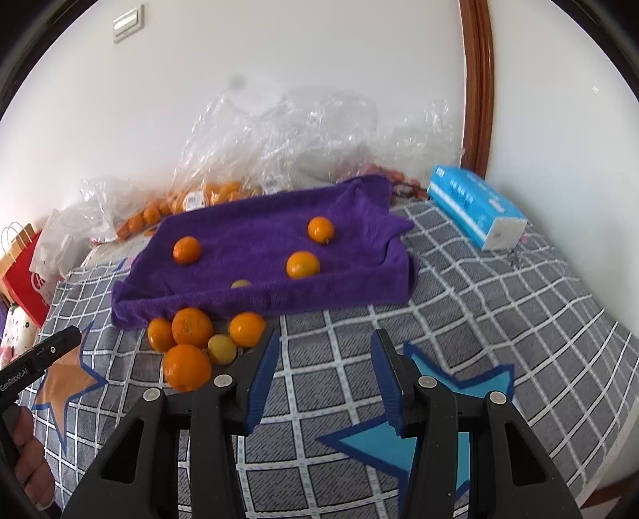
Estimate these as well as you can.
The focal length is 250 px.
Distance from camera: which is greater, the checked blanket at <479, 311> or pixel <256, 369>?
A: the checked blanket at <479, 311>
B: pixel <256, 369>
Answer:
A: the checked blanket at <479, 311>
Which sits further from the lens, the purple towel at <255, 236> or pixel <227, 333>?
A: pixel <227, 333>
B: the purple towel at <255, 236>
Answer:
B: the purple towel at <255, 236>
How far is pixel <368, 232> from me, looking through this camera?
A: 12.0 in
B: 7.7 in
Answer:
A: 12.0 in
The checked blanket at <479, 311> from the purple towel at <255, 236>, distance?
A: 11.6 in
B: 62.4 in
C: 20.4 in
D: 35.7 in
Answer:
A: 11.6 in
